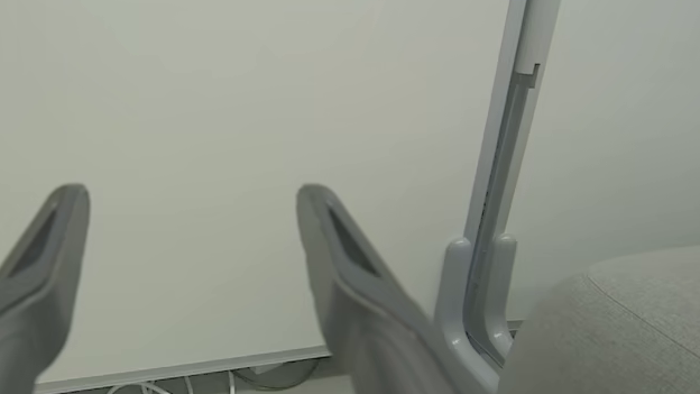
Under 1000 mm from the camera, the point at (468, 115)? (yes/no) Yes
Distance of the point at (633, 118) from the lens in millimeters? A rough figure will do. Digits only. 943
Tell me how far into the scene the point at (643, 5) sits, measured from the camera. Use millimeters. A rough figure will do. Digits only. 861
What's the camera's distance to the point at (90, 357) in millimeters? A rough figure will do. Digits only. 702
I'd like to know the distance between the point at (468, 115) and the point at (643, 5). Use millimeters. A rough figure will do. Digits only. 293
Find the depth of the point at (582, 171). Use millimeters. A rough figure will do. Digits only. 947
